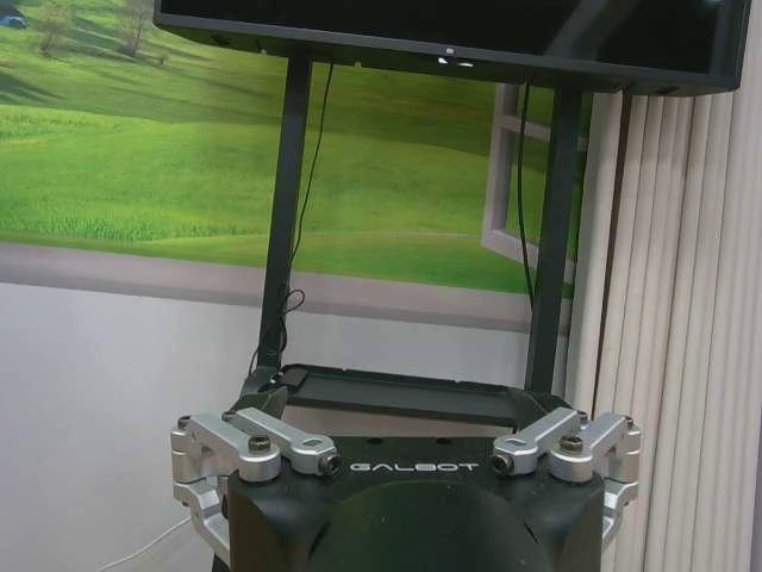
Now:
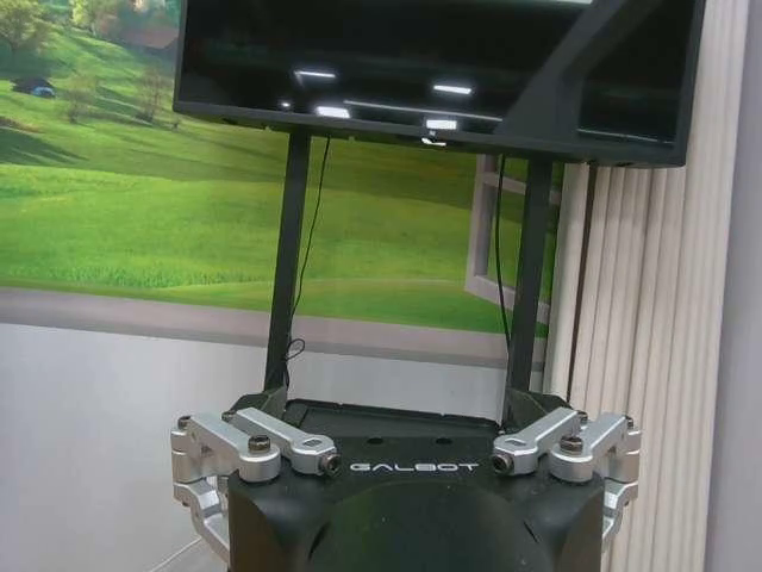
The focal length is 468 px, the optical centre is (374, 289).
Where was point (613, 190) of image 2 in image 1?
[650, 126]
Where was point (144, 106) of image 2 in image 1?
[126, 39]
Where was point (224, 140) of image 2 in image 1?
[215, 77]
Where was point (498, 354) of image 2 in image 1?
[519, 316]
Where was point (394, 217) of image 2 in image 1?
[404, 164]
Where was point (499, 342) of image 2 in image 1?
[521, 303]
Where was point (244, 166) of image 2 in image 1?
[238, 106]
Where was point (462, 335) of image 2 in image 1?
[478, 295]
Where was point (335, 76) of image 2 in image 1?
out of view
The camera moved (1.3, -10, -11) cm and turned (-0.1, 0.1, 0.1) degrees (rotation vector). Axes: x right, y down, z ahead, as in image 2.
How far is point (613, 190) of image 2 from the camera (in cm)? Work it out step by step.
Same point in image 1: (650, 126)
Lens distortion: small
Corrected for the turn = (650, 126) rotated by (0.1, -0.1, -0.1) degrees = (649, 125)
Shift in y = 125 - 190 = -65 px
Pixels from centre = 125 - 289 = -164 px
Depth = (focal length * move down - pixels from centre * move ahead) / shift = (468 * (-10) - (-164) * (-11)) / (-65) = (-4680 - 1804) / (-65) = -6484 / (-65) = 99.8 cm
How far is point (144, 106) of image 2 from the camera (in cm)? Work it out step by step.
Same point in image 1: (126, 39)
Lens distortion: small
Corrected for the turn = (126, 39) rotated by (0.1, -0.1, -0.1) degrees = (124, 38)
Shift in y = 38 - 106 = -68 px
Pixels from centre = 38 - 289 = -251 px
Depth = (focal length * move down - pixels from centre * move ahead) / shift = (468 * (-10) - (-251) * (-11)) / (-68) = (-4680 - 2761) / (-68) = -7441 / (-68) = 109.4 cm
